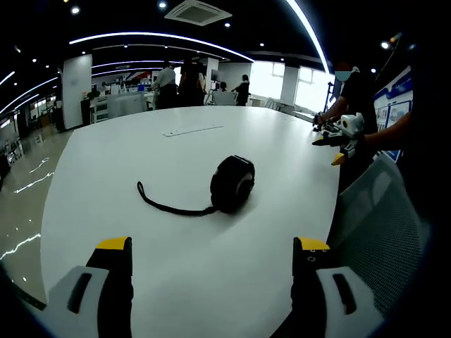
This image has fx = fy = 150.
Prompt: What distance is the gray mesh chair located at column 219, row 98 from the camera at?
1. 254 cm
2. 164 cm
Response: 2

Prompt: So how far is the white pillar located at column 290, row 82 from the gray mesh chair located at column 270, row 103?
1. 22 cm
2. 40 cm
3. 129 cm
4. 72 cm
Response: 3

